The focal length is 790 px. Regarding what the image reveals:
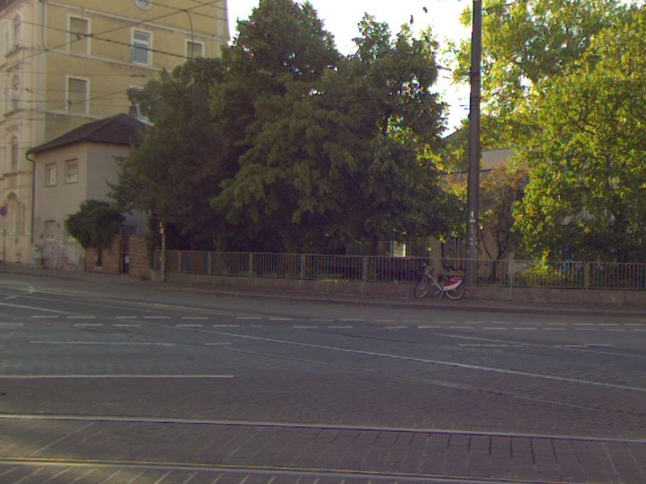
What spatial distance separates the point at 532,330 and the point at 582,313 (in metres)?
6.14

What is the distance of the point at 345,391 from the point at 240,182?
18813mm

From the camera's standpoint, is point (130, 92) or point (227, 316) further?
point (130, 92)

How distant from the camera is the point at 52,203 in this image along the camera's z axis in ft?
149

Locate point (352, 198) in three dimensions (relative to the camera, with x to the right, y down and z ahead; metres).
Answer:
(1.11, -1.46, 27.94)

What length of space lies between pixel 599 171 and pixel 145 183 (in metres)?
16.3

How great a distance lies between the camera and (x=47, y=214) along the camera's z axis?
152ft

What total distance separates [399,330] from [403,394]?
6181mm

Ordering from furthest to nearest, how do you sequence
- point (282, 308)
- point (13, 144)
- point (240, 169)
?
point (13, 144)
point (240, 169)
point (282, 308)

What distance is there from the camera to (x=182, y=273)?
106ft

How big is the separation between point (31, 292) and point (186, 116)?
441 inches

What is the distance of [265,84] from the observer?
2990cm

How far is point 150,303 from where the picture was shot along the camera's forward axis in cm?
1887

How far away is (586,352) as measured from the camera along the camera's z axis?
1157cm

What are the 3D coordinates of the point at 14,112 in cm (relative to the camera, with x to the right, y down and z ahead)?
(-1806, -732, 4976)

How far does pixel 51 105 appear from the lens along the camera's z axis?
1947 inches

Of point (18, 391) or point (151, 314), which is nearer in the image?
point (18, 391)

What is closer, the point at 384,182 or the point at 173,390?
the point at 173,390

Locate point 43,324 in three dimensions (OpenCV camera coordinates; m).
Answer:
(-4.65, 1.33, 13.98)

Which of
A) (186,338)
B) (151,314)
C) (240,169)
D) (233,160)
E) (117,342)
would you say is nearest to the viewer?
(117,342)

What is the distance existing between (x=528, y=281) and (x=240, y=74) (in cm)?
1456

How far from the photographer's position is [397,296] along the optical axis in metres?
23.7

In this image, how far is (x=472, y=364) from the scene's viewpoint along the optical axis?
1020 cm
